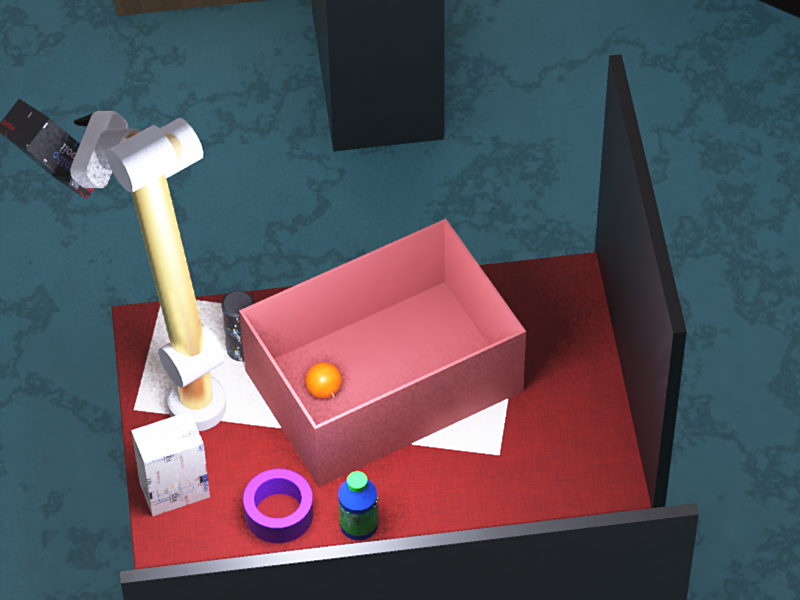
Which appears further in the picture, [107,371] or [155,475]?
[107,371]

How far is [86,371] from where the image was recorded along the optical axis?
18.508 ft

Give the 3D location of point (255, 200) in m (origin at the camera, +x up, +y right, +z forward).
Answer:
(0.207, -0.301, 5.891)

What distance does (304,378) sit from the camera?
4.65 m

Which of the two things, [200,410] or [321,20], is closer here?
[200,410]

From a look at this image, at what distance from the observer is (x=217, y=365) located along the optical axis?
4.50 m

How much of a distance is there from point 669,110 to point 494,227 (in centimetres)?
49.0

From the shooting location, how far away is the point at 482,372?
4.53 m

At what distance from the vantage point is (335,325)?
4696 millimetres

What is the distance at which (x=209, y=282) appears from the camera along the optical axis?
227.07 inches

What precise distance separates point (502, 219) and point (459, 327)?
3.832 ft

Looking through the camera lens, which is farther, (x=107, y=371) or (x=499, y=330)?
(x=107, y=371)

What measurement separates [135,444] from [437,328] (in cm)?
58.6

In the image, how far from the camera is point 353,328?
4.71m

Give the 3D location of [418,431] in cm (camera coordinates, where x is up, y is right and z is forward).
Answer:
(-21.2, 3.0, 456.2)

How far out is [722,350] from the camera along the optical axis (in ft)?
18.55

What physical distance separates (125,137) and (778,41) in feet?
7.05
